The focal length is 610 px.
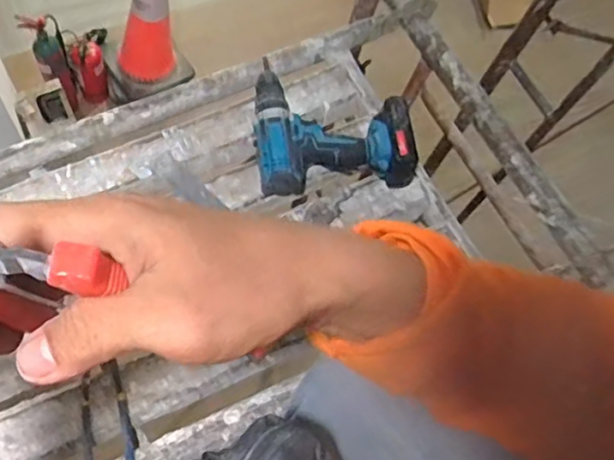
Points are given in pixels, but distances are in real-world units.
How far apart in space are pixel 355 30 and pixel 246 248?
32.82 inches

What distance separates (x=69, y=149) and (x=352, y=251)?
0.700 metres

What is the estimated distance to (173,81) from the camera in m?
2.702

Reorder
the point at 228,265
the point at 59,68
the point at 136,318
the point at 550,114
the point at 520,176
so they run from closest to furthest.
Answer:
the point at 136,318
the point at 228,265
the point at 520,176
the point at 550,114
the point at 59,68

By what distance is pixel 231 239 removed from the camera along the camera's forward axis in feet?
0.741

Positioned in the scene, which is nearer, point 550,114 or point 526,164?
point 526,164

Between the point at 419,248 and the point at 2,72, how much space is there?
7.565 ft

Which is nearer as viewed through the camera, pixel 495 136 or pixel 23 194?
pixel 23 194

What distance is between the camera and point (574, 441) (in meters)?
0.358

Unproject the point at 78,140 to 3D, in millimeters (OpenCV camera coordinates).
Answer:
(-332, -131, 842)

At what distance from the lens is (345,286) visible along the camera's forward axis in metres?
0.244

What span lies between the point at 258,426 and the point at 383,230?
0.123m

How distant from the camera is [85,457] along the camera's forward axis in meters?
0.686

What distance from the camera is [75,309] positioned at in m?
0.197

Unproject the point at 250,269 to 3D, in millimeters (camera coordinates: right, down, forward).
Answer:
(-21, 14, 223)

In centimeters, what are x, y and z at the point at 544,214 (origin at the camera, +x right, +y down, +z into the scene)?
(32.3, -2.3, 91.3)

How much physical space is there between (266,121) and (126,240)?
0.651 meters

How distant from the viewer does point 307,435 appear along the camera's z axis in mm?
326

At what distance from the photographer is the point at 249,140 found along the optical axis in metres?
0.882

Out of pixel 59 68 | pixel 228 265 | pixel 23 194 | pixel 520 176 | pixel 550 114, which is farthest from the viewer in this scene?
pixel 59 68

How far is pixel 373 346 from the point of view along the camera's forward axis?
11.14 inches

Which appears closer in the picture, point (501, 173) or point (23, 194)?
point (23, 194)

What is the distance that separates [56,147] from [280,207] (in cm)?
33.6
